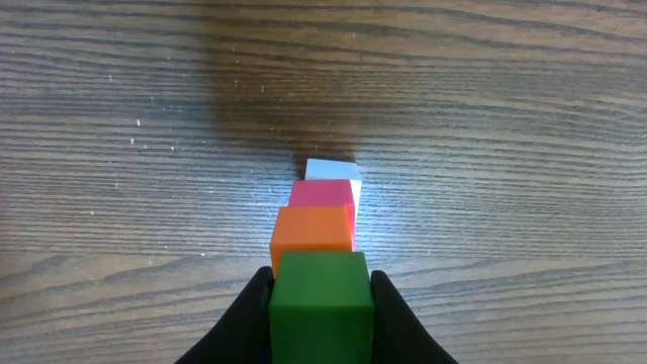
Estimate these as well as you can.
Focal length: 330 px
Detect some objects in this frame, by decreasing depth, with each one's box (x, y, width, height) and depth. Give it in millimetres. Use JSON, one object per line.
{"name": "light blue block", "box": [305, 159, 57, 60], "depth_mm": 168}
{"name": "pink block", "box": [288, 180, 67, 71], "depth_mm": 131}
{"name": "orange block", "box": [270, 205, 83, 71], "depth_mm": 105}

